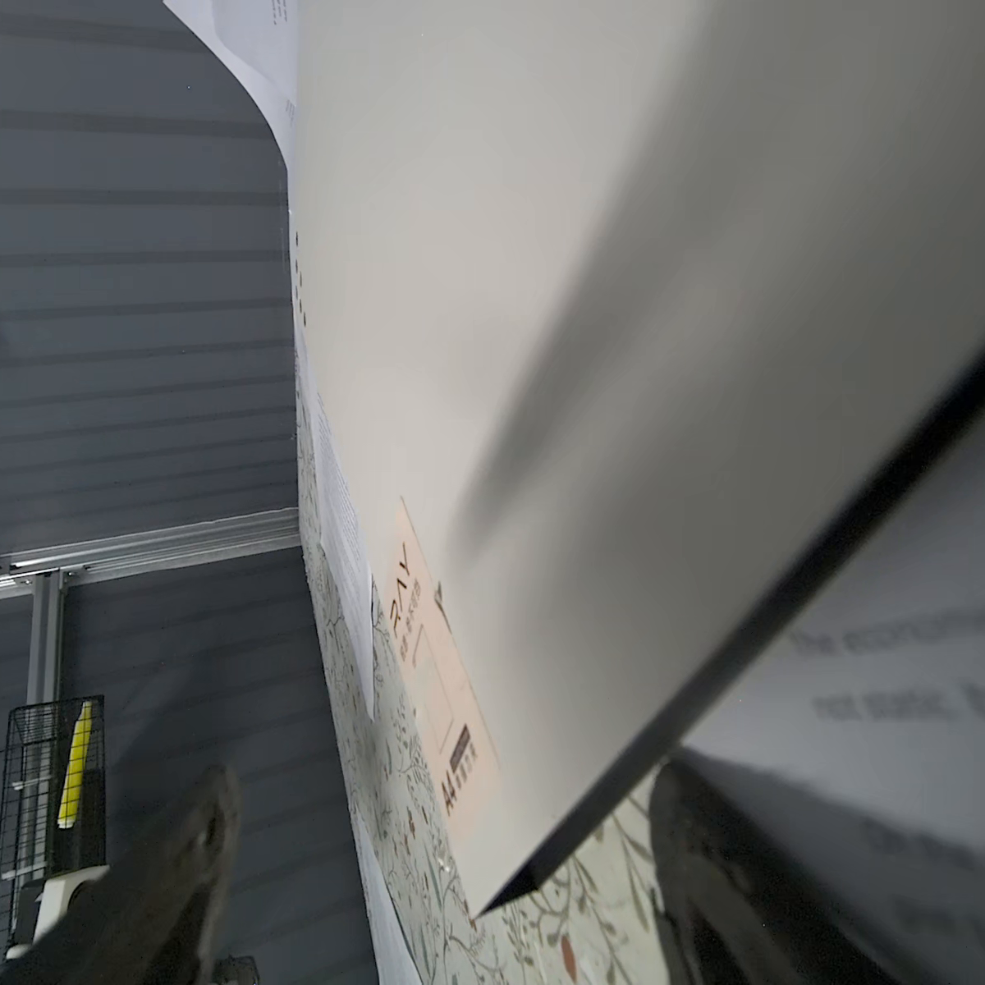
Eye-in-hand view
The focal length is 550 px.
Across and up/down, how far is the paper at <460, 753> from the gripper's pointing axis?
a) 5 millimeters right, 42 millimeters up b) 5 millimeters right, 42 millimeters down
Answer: b) 5 millimeters right, 42 millimeters down
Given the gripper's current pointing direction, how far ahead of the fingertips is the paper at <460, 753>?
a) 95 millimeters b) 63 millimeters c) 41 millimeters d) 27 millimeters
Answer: c) 41 millimeters
